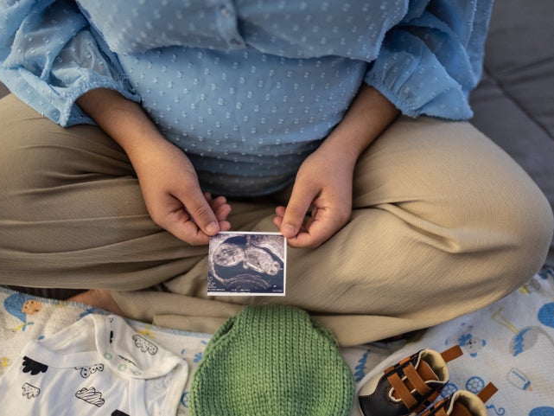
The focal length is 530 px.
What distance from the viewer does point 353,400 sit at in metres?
0.82

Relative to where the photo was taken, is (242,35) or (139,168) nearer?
(242,35)

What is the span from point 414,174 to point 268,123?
9.6 inches

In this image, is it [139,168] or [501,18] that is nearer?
[139,168]

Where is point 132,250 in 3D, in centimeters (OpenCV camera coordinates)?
(-23, 7, 84)

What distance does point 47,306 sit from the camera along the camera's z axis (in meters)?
0.92

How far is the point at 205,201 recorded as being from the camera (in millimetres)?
802

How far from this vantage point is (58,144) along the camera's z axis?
81cm

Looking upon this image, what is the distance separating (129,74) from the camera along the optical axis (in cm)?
81

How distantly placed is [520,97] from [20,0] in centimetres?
102

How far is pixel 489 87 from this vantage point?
123 centimetres

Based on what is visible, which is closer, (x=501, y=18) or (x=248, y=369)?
(x=248, y=369)

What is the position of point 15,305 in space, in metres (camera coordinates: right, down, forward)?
(-0.45, 0.17, 0.92)

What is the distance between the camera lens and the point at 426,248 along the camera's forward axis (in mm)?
792

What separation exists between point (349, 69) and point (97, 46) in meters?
0.39

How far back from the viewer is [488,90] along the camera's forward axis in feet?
4.03

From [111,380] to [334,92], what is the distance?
1.88 feet

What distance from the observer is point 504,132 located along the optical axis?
3.77 ft

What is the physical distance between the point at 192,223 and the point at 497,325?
564 mm

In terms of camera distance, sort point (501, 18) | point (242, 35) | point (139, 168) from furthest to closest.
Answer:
1. point (501, 18)
2. point (139, 168)
3. point (242, 35)

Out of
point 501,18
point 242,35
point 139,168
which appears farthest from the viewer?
point 501,18

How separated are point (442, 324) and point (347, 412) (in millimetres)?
233

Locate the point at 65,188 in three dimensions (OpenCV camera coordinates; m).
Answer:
(-0.32, -0.03, 0.81)
